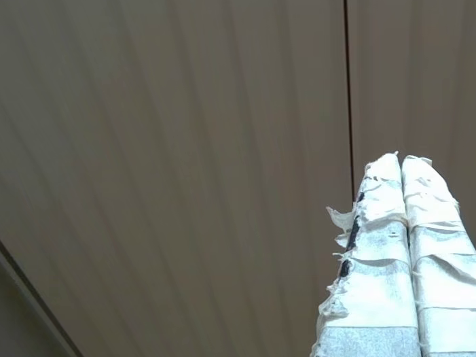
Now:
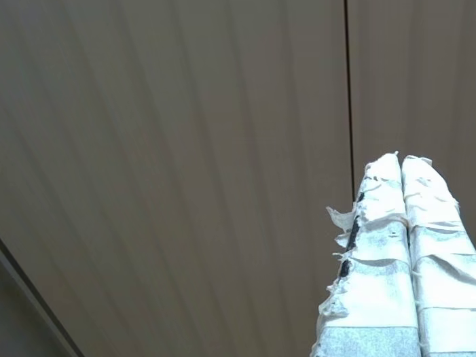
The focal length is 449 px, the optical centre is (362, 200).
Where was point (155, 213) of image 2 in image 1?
[164, 234]
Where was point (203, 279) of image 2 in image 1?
[209, 296]
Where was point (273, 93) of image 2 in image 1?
[279, 123]
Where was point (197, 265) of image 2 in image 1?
[204, 282]
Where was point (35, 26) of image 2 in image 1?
[55, 62]
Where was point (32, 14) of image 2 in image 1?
[52, 51]
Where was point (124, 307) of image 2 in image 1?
[132, 321]
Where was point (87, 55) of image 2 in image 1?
[103, 88]
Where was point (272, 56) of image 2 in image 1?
[279, 90]
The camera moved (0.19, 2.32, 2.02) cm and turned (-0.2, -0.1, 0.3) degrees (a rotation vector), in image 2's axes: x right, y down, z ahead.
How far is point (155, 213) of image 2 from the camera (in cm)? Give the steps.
Same point in image 1: (164, 234)
Lens distortion: small
With the camera's turn undone = (164, 234) rotated by (0.2, 0.1, -0.3) degrees = (165, 233)
Disparity in y = 233 − 213 = 20 px
Pixels from centre = 233 − 200 = 33 px
Depth = (focal length × move down − pixels from centre × move ahead) ÷ disparity = (449 × 2.32 − 33 × 2.02) ÷ 20 = (1041.68 − 66.66) ÷ 20 = 975.02 ÷ 20 = 48.8 cm
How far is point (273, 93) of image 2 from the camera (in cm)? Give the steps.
Same point in image 1: (279, 123)
Lens distortion: small
With the camera's turn undone = (279, 123) rotated by (0.2, 0.1, -0.3) degrees = (279, 122)
Disparity in y = 122 − 93 = 29 px
Pixels from centre = 122 − 200 = -78 px
Depth = (focal length × move down − pixels from centre × move ahead) ÷ disparity = (449 × 2.32 − (-78) × 2.02) ÷ 29 = (1041.68 − (-157.56)) ÷ 29 = 1199.24 ÷ 29 = 41.4 cm
